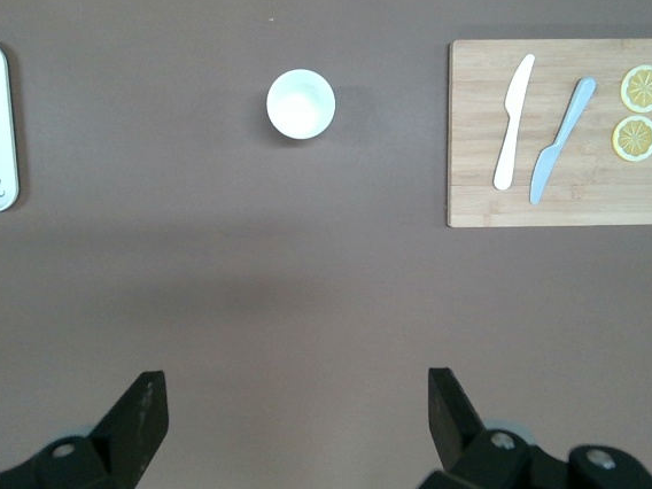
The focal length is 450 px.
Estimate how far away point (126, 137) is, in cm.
57.8
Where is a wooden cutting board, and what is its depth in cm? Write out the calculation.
Location: (595, 187)
Endpoints: (568, 40), (568, 224)
Size in pixels = 224 − 40 = 184 px
Physical size ≈ 23.4 cm
Depth = focal length × physical size ÷ size in pixels = 450 × 23.4 ÷ 184 = 57.2 cm
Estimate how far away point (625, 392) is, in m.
0.622
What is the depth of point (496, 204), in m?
0.578
